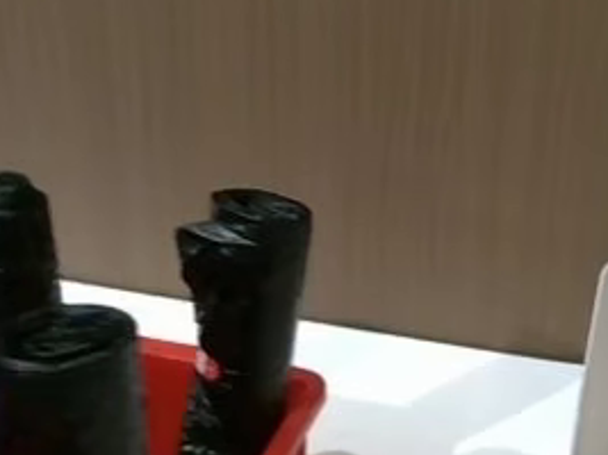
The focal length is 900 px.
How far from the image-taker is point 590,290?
1.802 ft

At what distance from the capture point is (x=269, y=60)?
55.9 cm

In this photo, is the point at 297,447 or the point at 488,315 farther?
the point at 488,315

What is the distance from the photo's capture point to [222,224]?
0.380 meters

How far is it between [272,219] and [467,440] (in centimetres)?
20.5

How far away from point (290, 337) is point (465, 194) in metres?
0.201

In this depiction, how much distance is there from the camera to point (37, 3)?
1.956ft

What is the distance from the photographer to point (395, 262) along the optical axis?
0.586 metres

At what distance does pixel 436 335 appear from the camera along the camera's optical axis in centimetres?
59.9

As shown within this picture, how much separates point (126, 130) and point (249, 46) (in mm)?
111

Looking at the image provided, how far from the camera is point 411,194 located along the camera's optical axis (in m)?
0.563

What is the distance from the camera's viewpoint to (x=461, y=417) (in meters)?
0.521

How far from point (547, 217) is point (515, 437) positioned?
13.5 cm

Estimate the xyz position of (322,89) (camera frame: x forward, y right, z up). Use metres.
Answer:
(0.555, 0.012, 0.085)

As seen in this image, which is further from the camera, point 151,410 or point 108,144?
point 108,144

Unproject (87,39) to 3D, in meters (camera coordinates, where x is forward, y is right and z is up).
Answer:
(0.595, -0.140, 0.122)

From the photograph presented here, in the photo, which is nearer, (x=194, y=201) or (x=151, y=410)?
(x=151, y=410)

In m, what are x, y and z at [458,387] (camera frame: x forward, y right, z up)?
(0.548, 0.096, -0.099)

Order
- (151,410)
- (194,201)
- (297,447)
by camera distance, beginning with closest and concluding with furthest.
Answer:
(297,447), (151,410), (194,201)

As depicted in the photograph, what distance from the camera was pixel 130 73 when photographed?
59.4 centimetres

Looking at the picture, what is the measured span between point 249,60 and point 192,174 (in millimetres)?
92

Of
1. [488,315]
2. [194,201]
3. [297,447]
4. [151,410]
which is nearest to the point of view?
[297,447]

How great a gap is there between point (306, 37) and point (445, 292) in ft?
0.610
